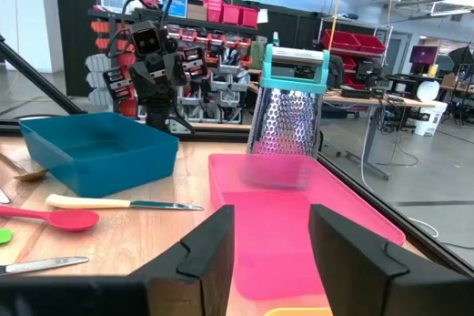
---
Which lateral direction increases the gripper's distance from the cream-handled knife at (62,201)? right
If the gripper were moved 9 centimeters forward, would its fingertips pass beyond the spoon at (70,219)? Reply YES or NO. NO
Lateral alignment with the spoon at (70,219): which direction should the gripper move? left
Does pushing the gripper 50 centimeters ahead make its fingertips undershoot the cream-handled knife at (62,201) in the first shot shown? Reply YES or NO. NO
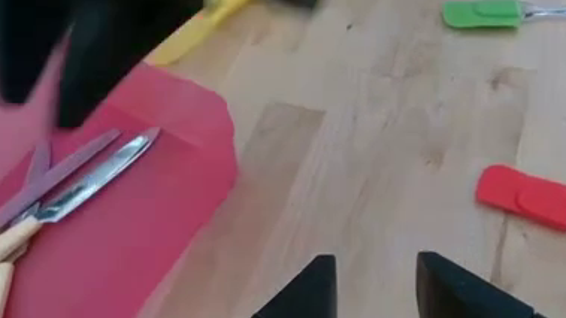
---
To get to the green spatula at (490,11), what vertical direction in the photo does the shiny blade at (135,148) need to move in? up
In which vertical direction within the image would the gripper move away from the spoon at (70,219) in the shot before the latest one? up
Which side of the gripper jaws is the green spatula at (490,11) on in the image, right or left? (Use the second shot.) right
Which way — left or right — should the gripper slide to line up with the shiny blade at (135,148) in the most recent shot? left
